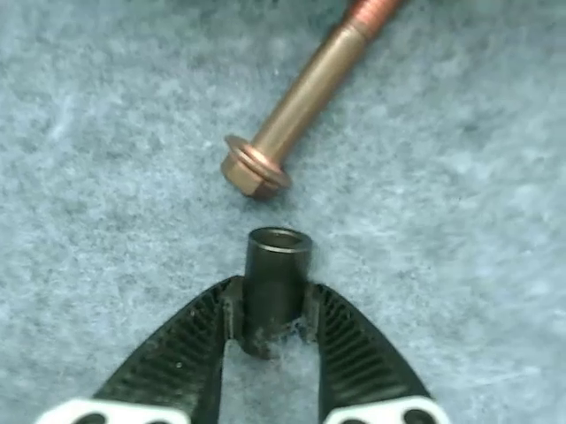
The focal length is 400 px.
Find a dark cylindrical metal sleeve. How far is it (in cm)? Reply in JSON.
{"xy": [278, 261], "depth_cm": 10.3}
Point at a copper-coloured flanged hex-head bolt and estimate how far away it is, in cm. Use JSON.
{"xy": [252, 168], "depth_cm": 9.6}
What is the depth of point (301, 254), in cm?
10.4
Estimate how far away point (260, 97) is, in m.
0.106
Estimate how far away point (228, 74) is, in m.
0.106
